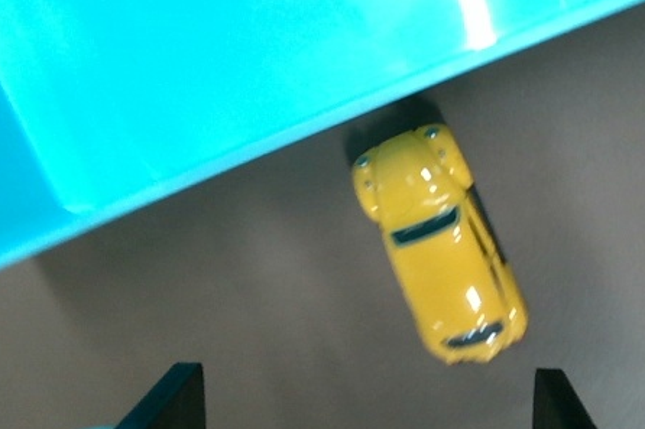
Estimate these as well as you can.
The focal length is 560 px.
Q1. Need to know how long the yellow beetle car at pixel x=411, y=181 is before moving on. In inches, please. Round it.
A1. 4 in

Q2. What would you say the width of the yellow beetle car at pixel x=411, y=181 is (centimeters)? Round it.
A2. 4 cm

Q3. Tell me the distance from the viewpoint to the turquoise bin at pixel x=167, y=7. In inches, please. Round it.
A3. 10 in

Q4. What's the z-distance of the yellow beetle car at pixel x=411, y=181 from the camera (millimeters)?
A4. 230 mm

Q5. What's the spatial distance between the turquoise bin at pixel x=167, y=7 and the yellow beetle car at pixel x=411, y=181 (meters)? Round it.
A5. 0.14 m

